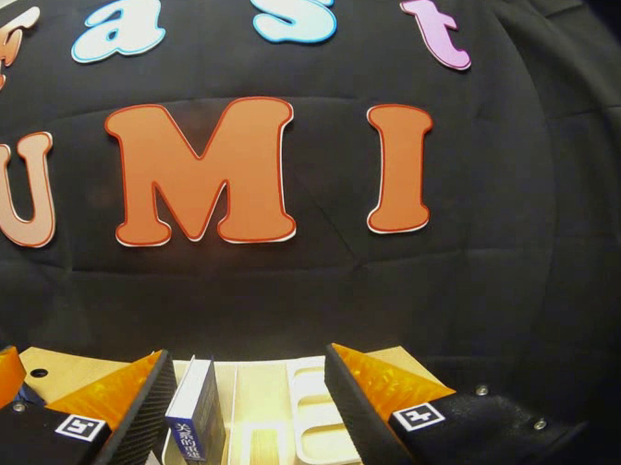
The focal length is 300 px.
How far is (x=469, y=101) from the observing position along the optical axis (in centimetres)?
58.0

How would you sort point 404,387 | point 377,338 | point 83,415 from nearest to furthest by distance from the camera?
point 83,415
point 404,387
point 377,338

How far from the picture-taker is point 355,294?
64.2cm

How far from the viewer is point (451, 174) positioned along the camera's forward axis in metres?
0.605

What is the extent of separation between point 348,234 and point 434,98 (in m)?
0.398

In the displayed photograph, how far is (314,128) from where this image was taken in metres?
0.522

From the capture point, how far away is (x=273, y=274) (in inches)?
23.23

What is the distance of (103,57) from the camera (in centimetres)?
41.6

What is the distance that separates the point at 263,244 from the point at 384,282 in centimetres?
28.9

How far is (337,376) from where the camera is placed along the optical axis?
129mm

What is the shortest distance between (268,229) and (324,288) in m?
0.194

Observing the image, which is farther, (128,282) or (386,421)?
(128,282)

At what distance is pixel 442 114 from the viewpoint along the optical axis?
57.1cm

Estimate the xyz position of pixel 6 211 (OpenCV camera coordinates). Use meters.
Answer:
(-0.703, -0.050, 0.422)

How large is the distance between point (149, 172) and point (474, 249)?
0.752 meters

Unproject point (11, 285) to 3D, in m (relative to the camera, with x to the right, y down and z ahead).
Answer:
(-0.732, 0.171, 0.450)

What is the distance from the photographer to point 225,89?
0.480 metres

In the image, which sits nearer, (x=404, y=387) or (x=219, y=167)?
(x=404, y=387)

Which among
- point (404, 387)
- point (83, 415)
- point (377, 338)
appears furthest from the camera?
point (377, 338)

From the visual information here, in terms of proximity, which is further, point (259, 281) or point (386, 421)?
point (259, 281)

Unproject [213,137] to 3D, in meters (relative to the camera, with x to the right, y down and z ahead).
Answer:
(-0.167, -0.192, 0.482)

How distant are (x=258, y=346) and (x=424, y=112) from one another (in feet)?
2.304

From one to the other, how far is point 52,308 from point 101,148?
1.591 ft
